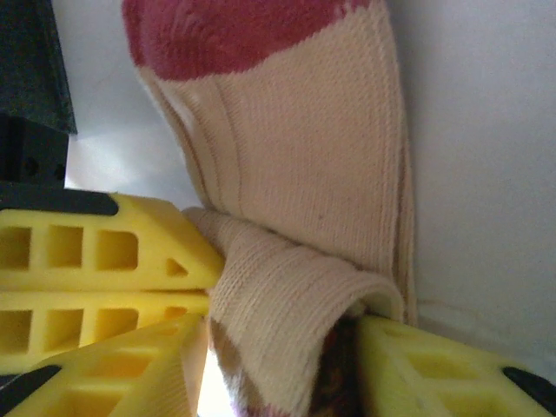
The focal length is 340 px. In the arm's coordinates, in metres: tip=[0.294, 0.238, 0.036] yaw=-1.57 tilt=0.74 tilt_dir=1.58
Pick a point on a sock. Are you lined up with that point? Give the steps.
Sock: at (276, 93)
Where the gripper would land if it went straight down: (281, 330)
Gap right in the picture ~ -0.016 m
Gap up in the picture ~ 0.059 m
Picture right, in the arm's axes = (cos(yaw), sin(yaw)) = (cos(-1.57), sin(-1.57)) = (0.001, -1.000)
Picture up, in the arm's axes = (-sin(yaw), cos(yaw)) = (1.000, 0.001)
Move = gap right * picture right + gap up * picture up = -0.016 * (0.001, -1.000) + 0.059 * (1.000, 0.001) = (0.059, 0.016) m
New position = tip + move = (0.294, 0.238) + (0.059, 0.016) = (0.353, 0.254) m
Length of the move = sqrt(0.059**2 + 0.016**2) = 0.061 m
Lined up (within 0.02 m)? 0.061 >= 0.02, so no
